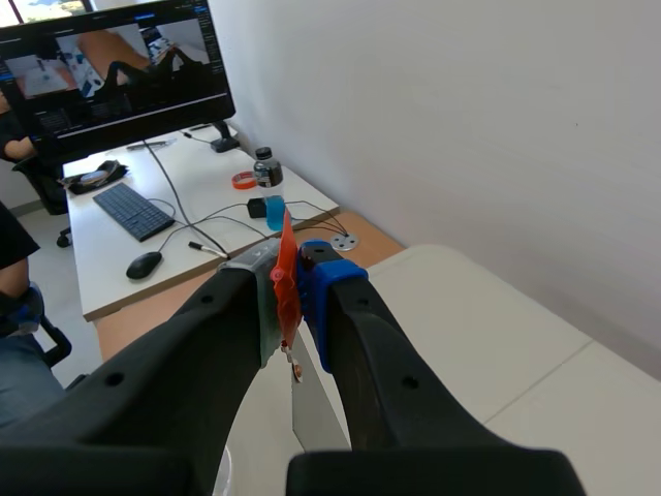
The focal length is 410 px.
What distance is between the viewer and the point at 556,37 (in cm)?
51.6

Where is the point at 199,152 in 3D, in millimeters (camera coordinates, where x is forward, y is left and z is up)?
(1588, 538, 367)

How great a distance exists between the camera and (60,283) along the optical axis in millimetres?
2161

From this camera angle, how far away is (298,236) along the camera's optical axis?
107.5cm

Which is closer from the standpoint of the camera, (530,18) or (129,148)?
(530,18)

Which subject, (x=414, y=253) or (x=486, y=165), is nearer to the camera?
(x=414, y=253)

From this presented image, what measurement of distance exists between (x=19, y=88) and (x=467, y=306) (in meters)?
1.28

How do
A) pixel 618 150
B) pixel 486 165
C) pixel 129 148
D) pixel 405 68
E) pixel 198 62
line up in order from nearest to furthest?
pixel 618 150 < pixel 486 165 < pixel 405 68 < pixel 198 62 < pixel 129 148

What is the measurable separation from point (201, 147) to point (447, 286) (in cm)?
134.4

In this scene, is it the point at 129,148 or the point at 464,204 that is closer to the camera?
the point at 464,204

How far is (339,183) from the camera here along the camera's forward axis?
45.90 inches

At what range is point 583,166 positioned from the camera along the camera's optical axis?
21.61 inches

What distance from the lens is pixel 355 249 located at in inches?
39.66

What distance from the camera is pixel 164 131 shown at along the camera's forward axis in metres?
1.31

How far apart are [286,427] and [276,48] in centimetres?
107.9

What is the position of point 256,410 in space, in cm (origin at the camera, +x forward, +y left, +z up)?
(45.0, 8.9, -18.5)

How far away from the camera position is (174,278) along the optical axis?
98.5 centimetres

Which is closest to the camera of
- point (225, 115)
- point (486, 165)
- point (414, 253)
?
point (414, 253)

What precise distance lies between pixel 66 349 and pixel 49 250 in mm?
1405

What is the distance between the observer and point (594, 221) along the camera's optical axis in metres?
0.56

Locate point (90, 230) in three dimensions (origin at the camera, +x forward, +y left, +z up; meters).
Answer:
(1.204, 0.740, 0.044)

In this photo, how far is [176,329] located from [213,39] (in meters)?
1.39

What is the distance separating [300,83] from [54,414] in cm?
118.3
